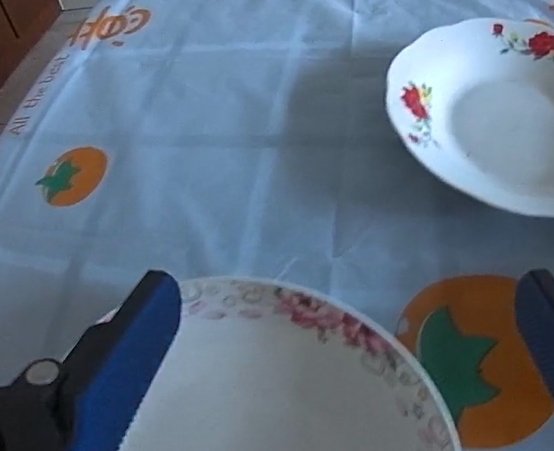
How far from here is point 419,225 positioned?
24.3 cm

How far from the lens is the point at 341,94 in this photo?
0.309m

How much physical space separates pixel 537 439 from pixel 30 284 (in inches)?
11.34

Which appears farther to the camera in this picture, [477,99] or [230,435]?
[477,99]

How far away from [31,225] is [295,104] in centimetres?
20.3

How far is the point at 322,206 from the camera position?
261 mm

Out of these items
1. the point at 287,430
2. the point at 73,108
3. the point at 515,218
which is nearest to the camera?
the point at 287,430

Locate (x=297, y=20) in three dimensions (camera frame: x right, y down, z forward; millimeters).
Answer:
(14, -174, 368)

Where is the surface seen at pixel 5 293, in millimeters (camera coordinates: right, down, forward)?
(-175, 49, 259)

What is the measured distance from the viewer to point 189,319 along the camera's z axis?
0.688 ft

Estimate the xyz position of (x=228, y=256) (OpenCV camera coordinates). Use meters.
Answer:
(-0.027, 0.017, 0.253)

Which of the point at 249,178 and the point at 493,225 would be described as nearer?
the point at 493,225

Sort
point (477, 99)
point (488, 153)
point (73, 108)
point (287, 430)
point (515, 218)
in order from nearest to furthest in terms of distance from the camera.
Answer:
1. point (287, 430)
2. point (515, 218)
3. point (488, 153)
4. point (477, 99)
5. point (73, 108)

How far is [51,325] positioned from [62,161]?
0.423 feet

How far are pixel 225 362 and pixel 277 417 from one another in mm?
35

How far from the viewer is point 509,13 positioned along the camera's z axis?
33.6 centimetres

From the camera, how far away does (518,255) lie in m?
0.222

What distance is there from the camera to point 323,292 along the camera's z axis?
232 mm

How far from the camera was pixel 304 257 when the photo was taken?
0.245 metres

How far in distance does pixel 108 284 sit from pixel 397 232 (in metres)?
0.165

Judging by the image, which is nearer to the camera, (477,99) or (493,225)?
(493,225)

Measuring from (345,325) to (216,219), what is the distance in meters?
0.112

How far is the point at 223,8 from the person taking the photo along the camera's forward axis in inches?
15.62
